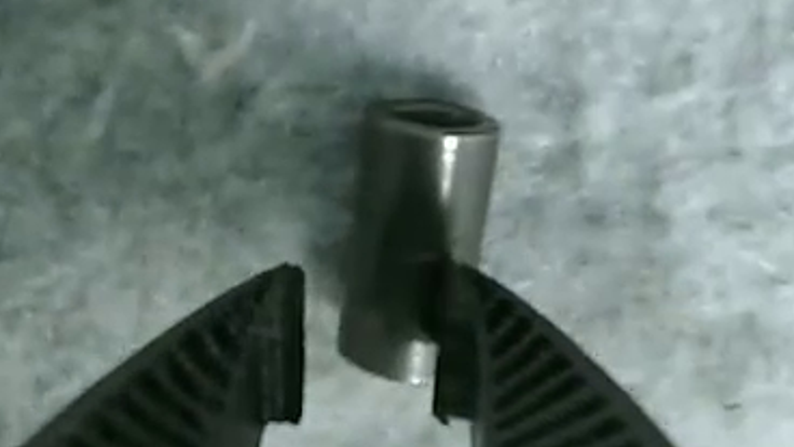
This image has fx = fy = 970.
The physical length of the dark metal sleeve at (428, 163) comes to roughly 36 millimetres.
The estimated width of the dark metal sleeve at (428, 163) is 16 millimetres.
